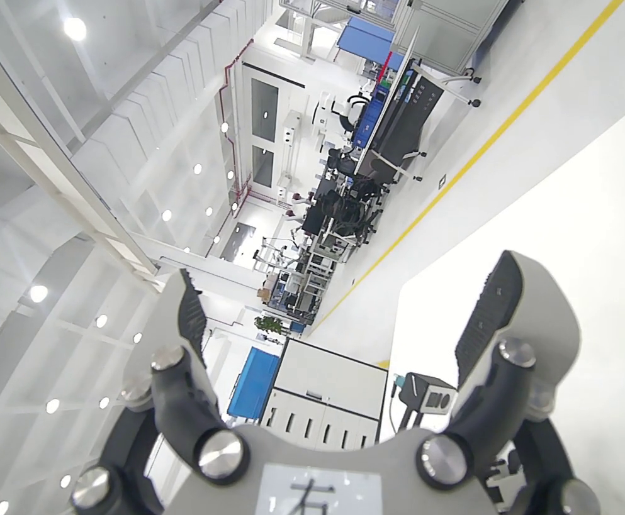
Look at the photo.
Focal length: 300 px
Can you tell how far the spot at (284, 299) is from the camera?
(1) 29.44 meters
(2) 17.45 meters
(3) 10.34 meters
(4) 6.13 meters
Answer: 4
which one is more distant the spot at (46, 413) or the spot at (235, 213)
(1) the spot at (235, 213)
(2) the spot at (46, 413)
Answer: 1
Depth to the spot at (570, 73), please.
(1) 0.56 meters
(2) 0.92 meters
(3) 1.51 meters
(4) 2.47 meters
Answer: 3
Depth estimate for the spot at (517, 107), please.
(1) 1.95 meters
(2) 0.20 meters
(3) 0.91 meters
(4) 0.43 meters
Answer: 1
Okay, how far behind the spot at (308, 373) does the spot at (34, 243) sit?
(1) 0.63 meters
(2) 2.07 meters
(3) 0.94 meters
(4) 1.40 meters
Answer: 4
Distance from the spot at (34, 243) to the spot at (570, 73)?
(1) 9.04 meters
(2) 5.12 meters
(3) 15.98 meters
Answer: 2
